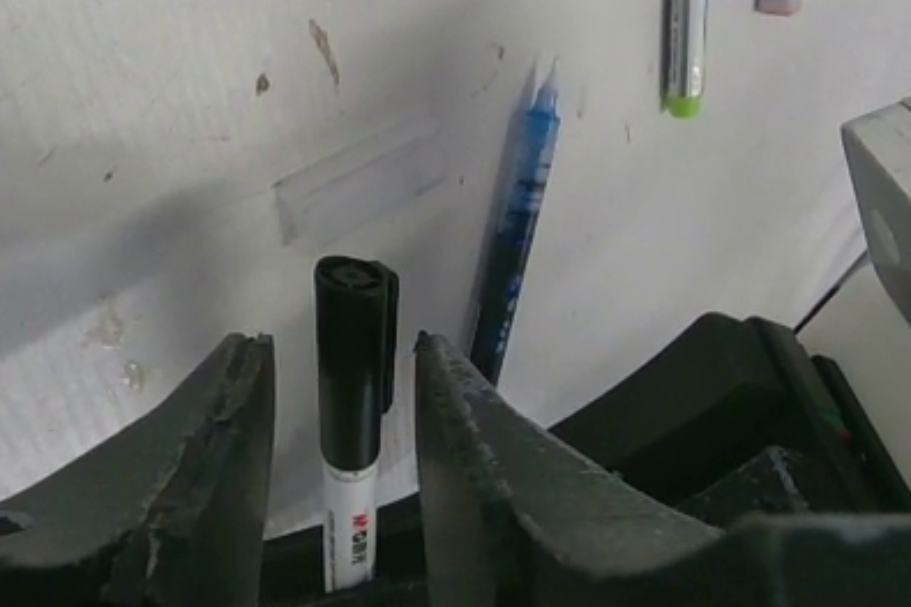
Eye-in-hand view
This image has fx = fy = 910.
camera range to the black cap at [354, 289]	0.137 m
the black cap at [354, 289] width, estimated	0.012 m
